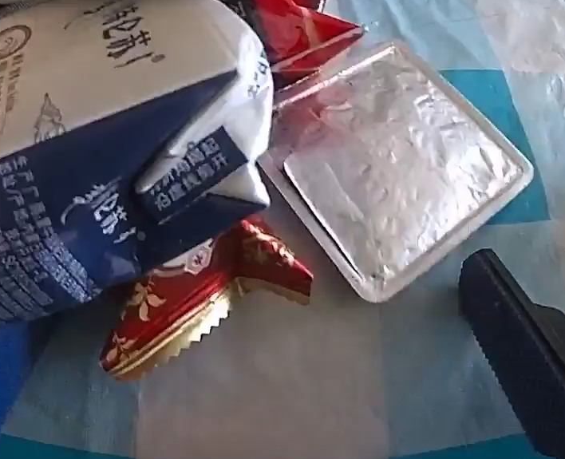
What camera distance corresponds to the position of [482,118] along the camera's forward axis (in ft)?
0.43

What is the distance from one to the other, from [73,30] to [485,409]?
12.2 centimetres

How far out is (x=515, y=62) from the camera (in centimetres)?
15.3

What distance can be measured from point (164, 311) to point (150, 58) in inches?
1.96

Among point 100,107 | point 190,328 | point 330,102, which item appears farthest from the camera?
point 330,102

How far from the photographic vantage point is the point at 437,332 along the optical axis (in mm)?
116

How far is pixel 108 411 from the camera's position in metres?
0.11

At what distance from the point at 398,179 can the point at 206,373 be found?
0.07m

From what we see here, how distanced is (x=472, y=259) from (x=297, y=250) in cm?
4.3

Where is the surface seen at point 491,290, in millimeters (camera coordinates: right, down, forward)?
(46, 15, 101)

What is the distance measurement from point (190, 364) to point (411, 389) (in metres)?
0.05

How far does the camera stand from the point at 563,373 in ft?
0.24

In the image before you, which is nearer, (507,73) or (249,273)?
(249,273)

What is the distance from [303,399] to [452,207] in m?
0.06

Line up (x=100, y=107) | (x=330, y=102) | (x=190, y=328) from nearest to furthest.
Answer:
(x=100, y=107) < (x=190, y=328) < (x=330, y=102)

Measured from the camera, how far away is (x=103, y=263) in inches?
2.89

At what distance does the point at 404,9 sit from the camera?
16.3 centimetres

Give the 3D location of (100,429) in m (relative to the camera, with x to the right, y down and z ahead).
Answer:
(-0.041, 0.049, 0.104)

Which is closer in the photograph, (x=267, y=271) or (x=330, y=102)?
(x=267, y=271)

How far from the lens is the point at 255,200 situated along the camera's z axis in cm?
8.2

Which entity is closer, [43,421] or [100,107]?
[100,107]

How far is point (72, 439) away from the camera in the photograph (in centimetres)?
10.2

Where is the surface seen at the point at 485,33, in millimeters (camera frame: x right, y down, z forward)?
(76, -69, 159)
